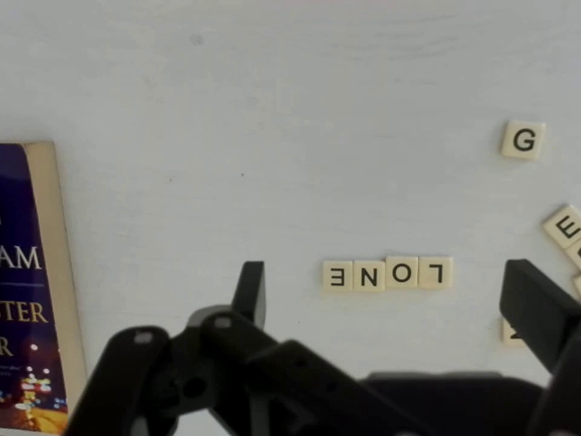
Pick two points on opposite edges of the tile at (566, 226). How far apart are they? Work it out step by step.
Physical span ≈ 2.0 cm
Endpoints: (555, 212), (577, 240)
Apparent span = √((577 − 555)² + (240 − 212)²) = 36 px
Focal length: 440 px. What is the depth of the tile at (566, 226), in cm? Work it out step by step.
Depth = focal length × physical span / apparent span = 440 × 2.0 / 36 = 24.4 cm
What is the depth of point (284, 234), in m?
0.273
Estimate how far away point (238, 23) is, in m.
0.244
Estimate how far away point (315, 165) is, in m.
0.259
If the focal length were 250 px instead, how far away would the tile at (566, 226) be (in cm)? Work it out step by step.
Depth = focal length × physical span / apparent span = 250 × 2.0 / 36 = 13.9 cm
